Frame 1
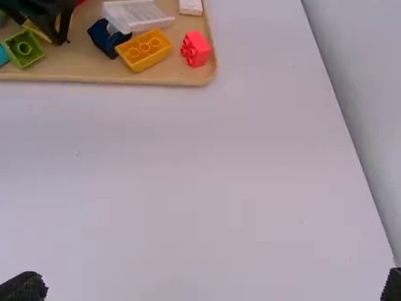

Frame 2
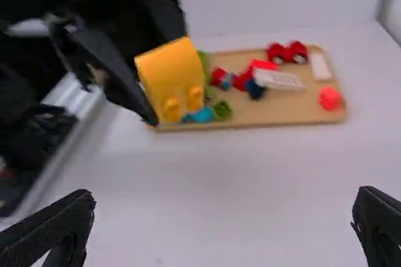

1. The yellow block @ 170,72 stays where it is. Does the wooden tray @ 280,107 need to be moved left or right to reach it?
left
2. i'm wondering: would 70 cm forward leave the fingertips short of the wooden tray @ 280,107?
no
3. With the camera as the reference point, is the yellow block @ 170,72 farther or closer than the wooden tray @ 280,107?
closer
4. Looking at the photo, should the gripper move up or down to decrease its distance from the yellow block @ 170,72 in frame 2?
up
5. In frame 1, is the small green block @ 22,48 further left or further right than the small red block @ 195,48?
left
